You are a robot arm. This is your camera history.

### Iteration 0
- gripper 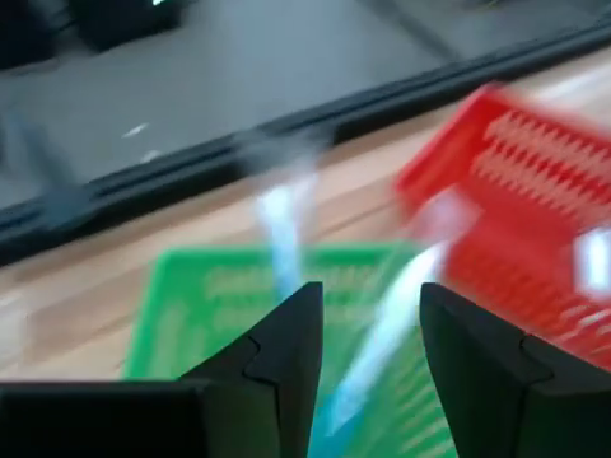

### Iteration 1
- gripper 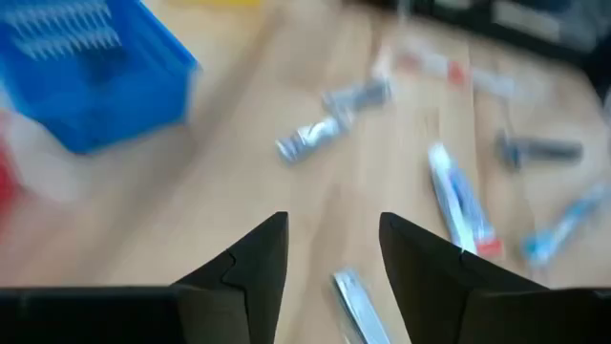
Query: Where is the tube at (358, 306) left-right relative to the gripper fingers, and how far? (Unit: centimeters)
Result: right 2

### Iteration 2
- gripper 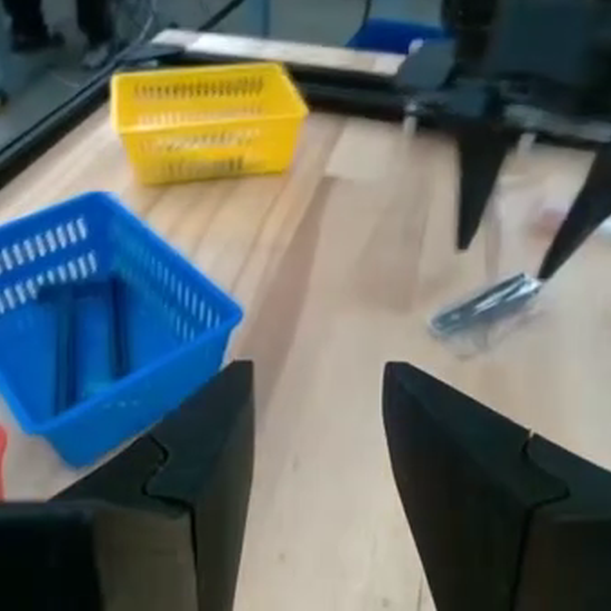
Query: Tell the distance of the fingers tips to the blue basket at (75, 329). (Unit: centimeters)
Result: 27

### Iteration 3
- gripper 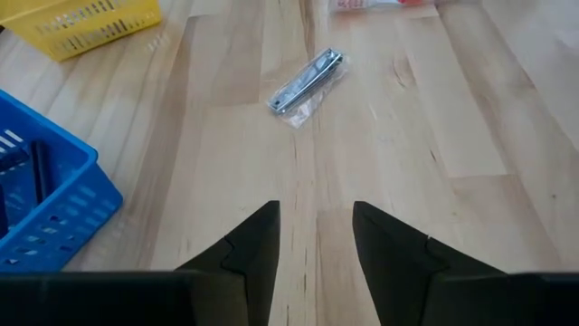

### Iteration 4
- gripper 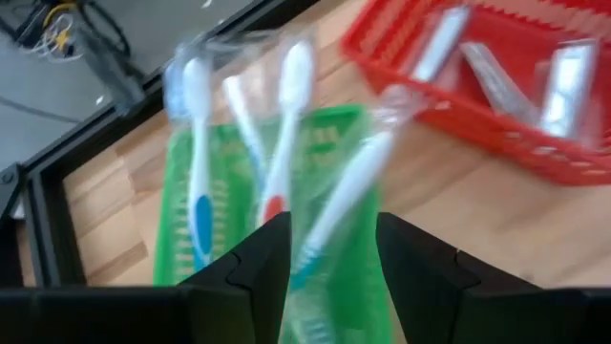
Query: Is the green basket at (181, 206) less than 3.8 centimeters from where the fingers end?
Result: No
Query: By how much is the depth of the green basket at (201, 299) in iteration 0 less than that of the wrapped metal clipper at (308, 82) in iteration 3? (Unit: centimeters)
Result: 7
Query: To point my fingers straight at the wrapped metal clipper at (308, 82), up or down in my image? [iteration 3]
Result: up
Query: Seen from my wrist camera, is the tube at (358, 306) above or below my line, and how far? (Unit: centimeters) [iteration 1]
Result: down 9
